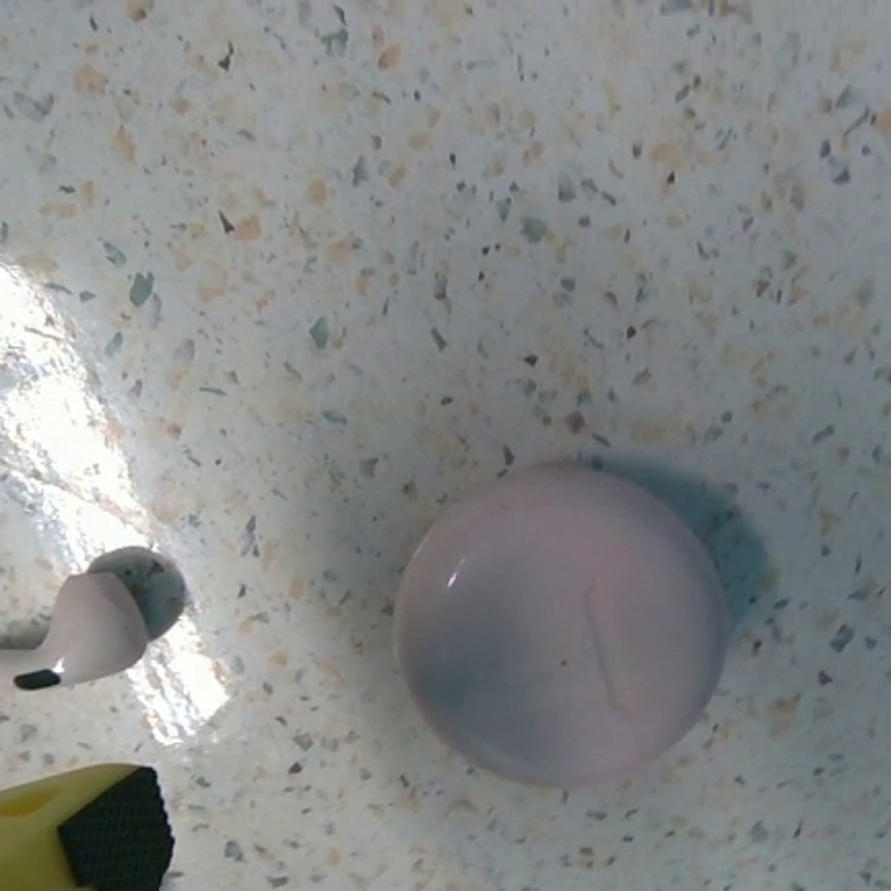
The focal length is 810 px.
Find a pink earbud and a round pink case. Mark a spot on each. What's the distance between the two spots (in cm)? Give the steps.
Pink earbud: pixel (64, 636), depth ≈ 11.9 cm
Round pink case: pixel (559, 650), depth ≈ 11.9 cm
Gap in the image plane ≈ 7.3 cm
Depth gap = 11.9 - 11.9 = 0.0 cm
Total distance = √(gap in the image plane² + depth gap²) = √(7.3² + 0.0²) = 7.3 cm
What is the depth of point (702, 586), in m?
0.12
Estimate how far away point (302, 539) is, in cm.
12.9
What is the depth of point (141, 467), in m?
0.12
